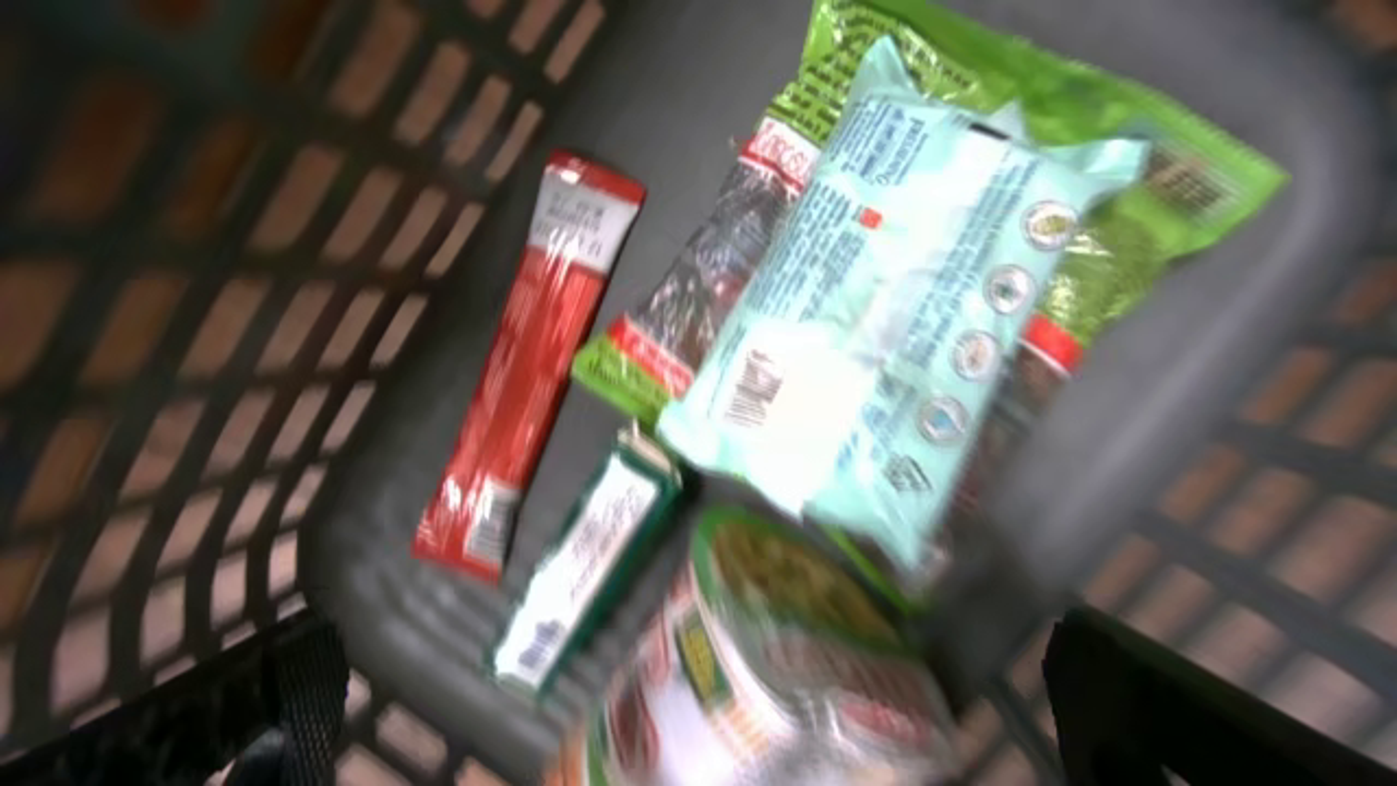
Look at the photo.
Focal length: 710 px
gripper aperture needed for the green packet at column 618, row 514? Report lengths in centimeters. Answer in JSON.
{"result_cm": 2.7}
